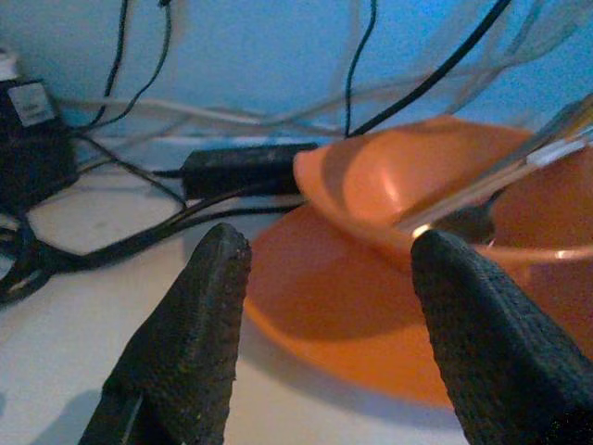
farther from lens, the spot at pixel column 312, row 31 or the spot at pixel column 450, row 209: The spot at pixel column 312, row 31
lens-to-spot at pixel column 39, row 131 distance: 35.1 cm
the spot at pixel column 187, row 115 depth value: 38.2 cm
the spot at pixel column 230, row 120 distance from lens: 37.6 cm
